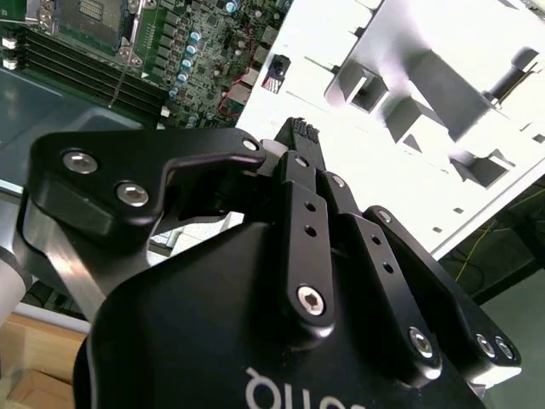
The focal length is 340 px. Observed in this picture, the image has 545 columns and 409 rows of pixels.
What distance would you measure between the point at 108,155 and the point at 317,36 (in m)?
0.287

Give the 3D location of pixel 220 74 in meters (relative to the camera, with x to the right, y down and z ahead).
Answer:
(-0.048, -0.123, 0.322)

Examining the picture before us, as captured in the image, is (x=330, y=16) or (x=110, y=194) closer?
(x=110, y=194)

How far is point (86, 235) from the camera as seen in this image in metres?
0.073

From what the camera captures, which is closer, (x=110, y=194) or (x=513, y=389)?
(x=110, y=194)

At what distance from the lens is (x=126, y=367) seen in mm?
52

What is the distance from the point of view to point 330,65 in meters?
0.332

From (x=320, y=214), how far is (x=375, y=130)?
11.88 inches

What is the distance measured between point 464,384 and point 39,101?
1.261 ft

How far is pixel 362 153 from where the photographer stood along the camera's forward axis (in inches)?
15.49

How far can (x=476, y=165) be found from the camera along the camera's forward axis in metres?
0.384

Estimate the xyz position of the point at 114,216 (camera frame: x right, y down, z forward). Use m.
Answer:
(-0.032, 0.003, 0.069)

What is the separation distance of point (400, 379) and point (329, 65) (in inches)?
12.34

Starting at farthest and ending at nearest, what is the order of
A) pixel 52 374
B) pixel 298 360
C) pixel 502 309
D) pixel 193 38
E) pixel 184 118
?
pixel 502 309
pixel 52 374
pixel 184 118
pixel 193 38
pixel 298 360

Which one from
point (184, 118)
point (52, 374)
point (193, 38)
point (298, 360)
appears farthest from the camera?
point (52, 374)

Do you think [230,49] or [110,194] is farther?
[230,49]

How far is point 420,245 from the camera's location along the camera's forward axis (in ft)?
0.405

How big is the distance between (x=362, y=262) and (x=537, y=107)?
0.348m

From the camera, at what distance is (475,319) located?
0.324ft

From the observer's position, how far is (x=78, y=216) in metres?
0.071

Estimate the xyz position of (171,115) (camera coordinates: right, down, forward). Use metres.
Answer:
(-0.103, -0.091, 0.350)

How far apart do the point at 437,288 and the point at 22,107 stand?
1.178 ft

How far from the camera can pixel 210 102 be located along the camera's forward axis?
1.125ft
